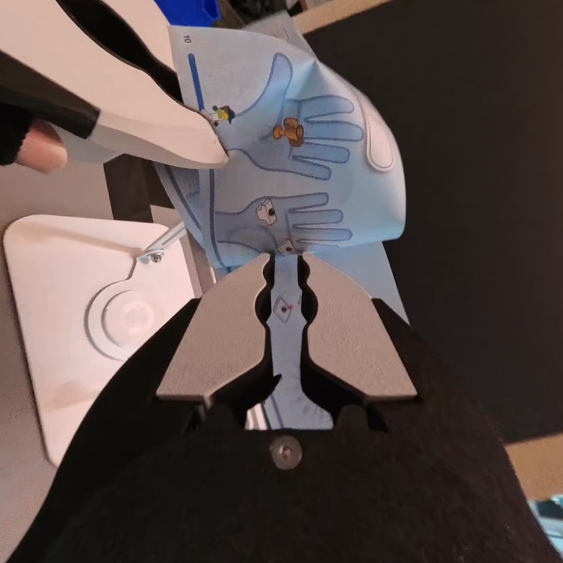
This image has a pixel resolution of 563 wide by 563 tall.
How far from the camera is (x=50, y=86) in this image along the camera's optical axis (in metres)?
0.067

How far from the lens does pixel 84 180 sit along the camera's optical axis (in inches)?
10.88

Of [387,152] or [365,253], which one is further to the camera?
[365,253]

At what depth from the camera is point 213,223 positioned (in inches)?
5.40

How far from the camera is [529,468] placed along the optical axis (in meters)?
0.152

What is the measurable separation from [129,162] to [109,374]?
0.837ft

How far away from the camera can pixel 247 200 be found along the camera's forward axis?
128 mm

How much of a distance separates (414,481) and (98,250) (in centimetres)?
31.6

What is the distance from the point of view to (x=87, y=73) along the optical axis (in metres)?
0.073

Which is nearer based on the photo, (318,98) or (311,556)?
(311,556)

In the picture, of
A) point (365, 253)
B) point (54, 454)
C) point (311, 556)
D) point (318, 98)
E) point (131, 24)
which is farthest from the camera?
point (54, 454)

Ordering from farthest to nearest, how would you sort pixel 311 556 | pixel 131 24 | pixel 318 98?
pixel 318 98
pixel 131 24
pixel 311 556

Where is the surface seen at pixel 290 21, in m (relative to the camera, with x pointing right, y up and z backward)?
(0.004, 0.113, -0.106)

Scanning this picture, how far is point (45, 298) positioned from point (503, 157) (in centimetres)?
35.9

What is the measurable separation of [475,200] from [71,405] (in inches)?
13.45

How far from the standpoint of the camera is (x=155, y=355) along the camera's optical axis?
0.075 metres

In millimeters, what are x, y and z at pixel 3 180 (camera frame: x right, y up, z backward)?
(-242, 89, -223)

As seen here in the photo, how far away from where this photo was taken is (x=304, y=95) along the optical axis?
4.19 inches

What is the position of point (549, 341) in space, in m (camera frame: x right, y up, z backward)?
(0.157, -0.034, -0.147)

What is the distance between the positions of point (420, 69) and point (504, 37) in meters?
0.051

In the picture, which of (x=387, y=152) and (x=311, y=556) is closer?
(x=311, y=556)

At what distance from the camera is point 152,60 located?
0.293ft

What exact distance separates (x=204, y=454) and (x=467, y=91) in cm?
22.4
